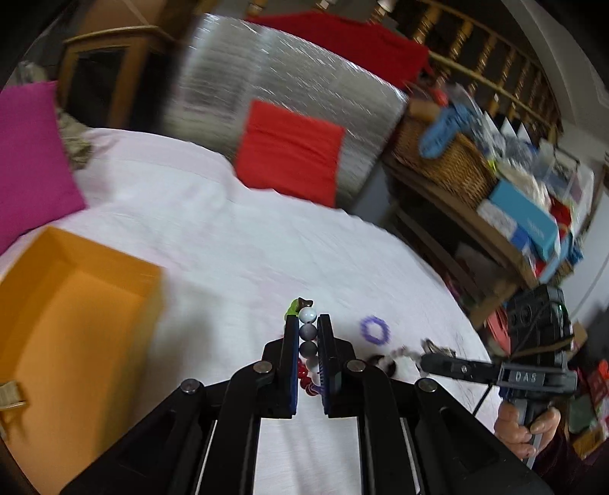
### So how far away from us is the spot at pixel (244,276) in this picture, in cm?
Estimated at 33.7 centimetres.

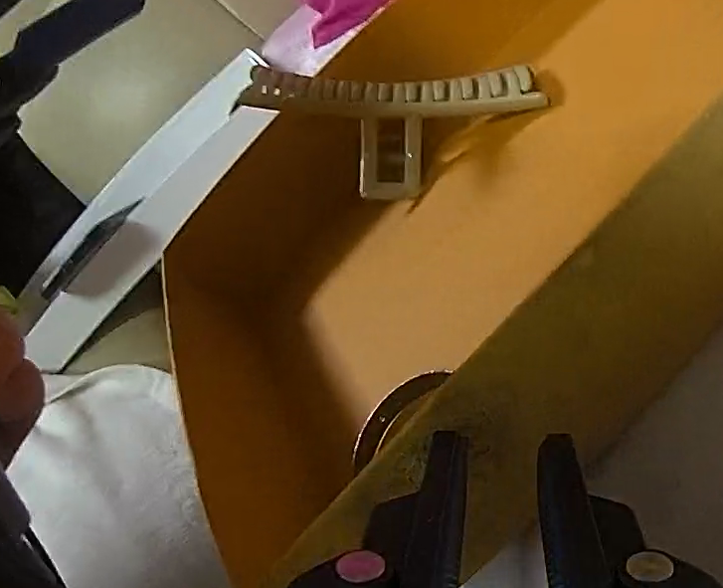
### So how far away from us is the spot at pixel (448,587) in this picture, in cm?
Estimated at 7.9 centimetres.

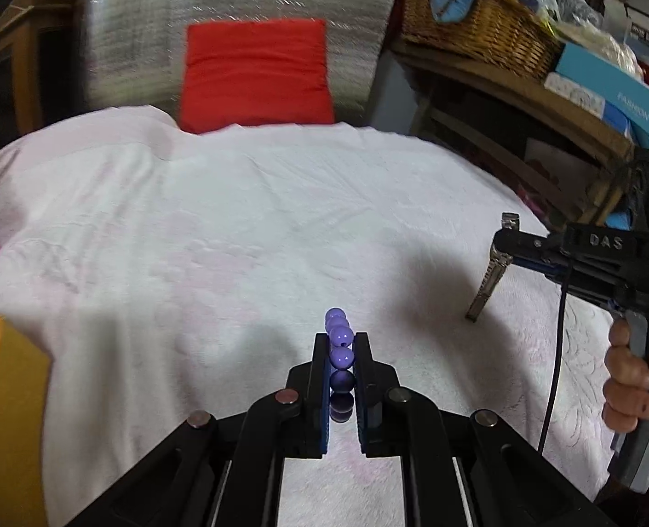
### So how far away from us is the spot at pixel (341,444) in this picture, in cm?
Estimated at 14.9 centimetres.

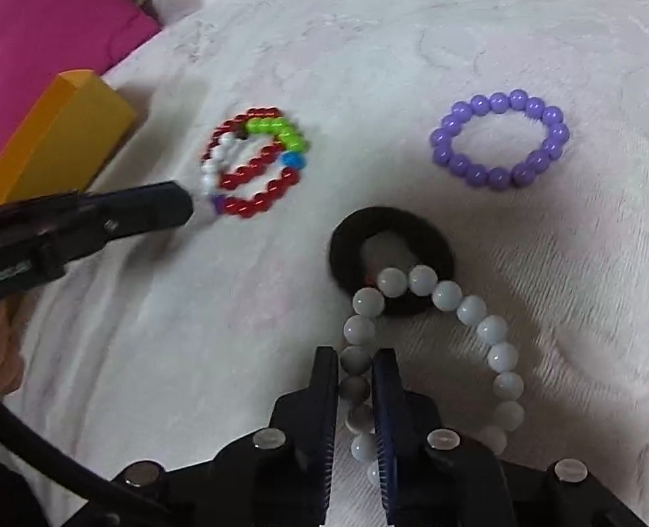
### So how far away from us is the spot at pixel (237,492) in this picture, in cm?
Estimated at 6.4 centimetres.

